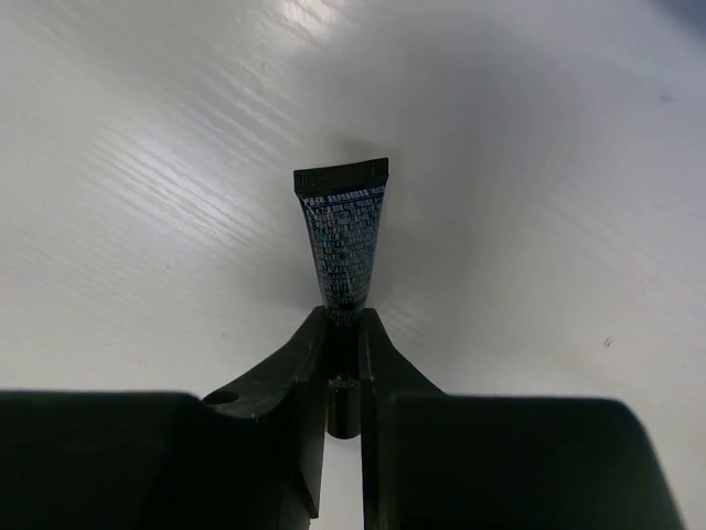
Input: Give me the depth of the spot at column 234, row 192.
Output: Close to 0.137 m.
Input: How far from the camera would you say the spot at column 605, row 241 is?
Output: I'd say 0.147 m.
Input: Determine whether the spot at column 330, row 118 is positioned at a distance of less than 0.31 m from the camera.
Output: yes
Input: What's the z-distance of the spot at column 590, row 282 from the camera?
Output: The spot at column 590, row 282 sits about 0.153 m away.
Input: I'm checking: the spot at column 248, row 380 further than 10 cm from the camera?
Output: no
